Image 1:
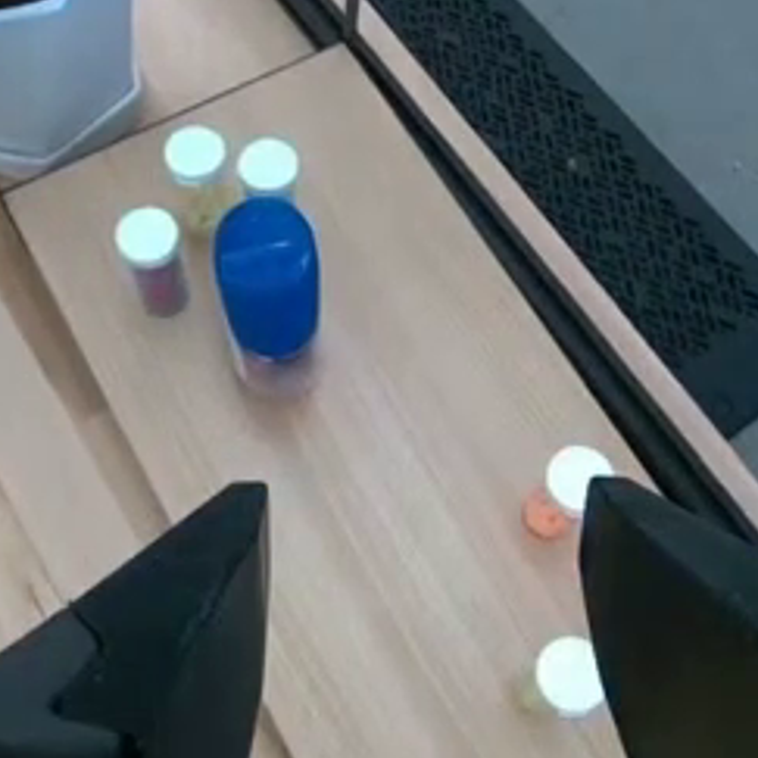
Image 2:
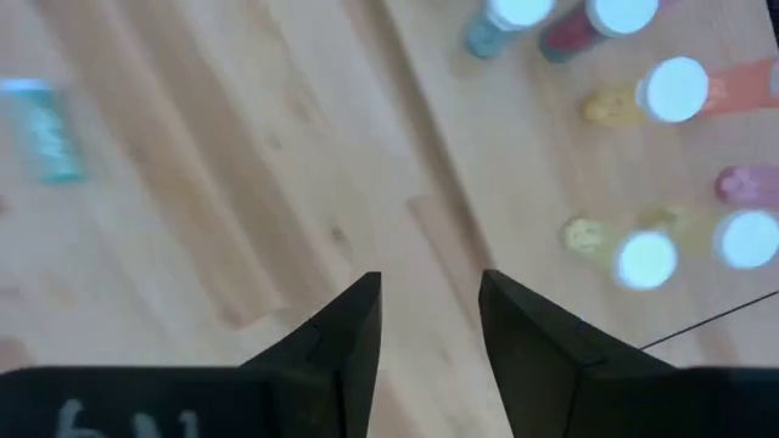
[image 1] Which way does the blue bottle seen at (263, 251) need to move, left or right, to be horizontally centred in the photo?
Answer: right
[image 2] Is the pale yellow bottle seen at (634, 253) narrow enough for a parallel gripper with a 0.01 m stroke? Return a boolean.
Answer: False
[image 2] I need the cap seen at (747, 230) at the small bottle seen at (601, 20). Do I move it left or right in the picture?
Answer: left
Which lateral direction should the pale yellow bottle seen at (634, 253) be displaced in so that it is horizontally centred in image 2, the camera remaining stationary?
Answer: left
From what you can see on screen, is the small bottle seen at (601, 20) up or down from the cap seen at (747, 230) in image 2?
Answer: up
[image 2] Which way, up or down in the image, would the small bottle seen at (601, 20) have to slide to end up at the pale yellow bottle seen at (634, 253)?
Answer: down
